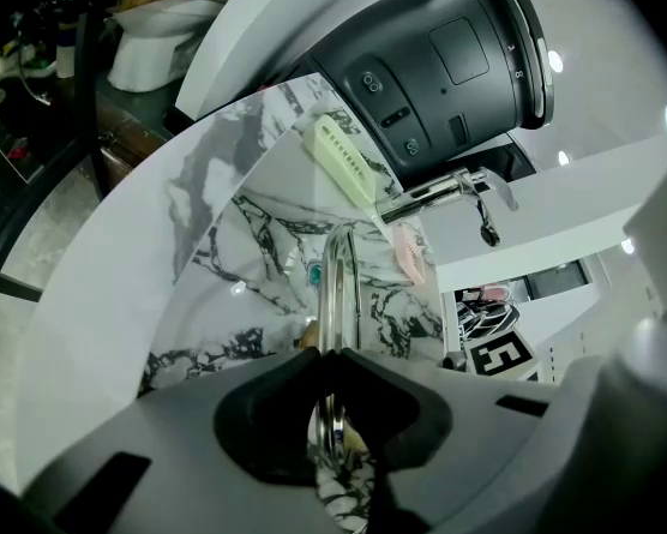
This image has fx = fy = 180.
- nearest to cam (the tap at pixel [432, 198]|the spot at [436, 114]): the tap at pixel [432, 198]
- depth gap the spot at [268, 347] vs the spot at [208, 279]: 0.036 meters
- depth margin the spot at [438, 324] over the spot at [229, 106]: 0.276 meters
